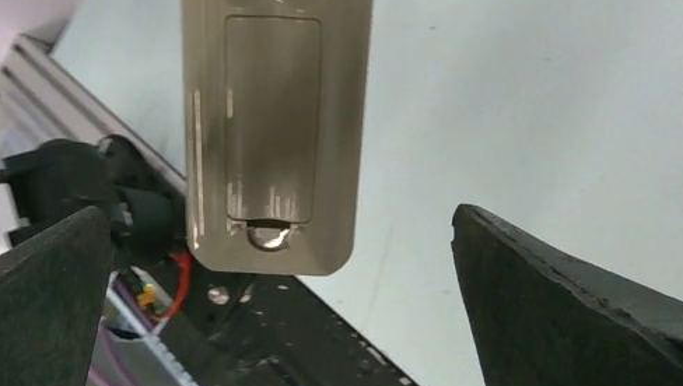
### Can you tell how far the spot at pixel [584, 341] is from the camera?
Somewhere near 90 mm.

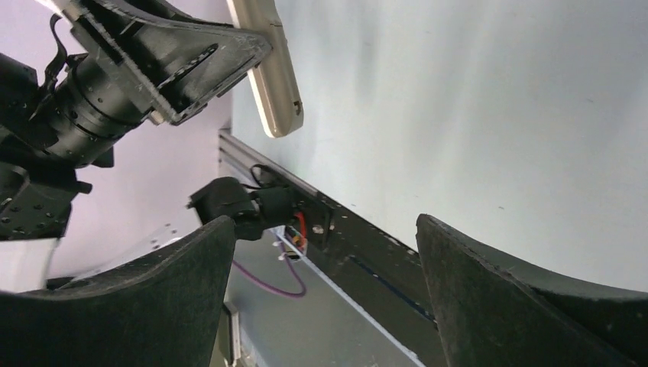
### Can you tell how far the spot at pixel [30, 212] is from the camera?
Somewhere near 264 mm.

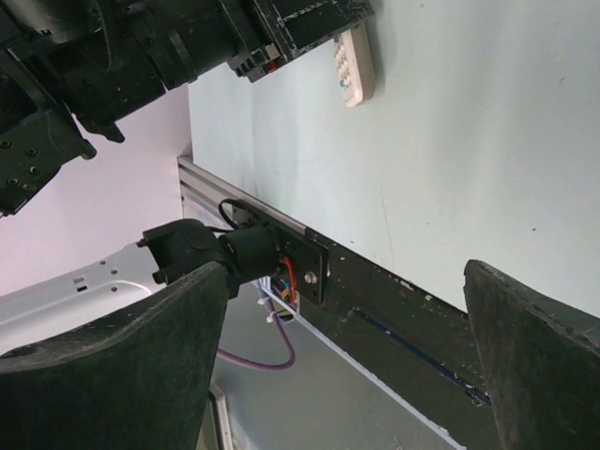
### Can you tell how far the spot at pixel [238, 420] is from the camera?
Somewhere near 814 mm.

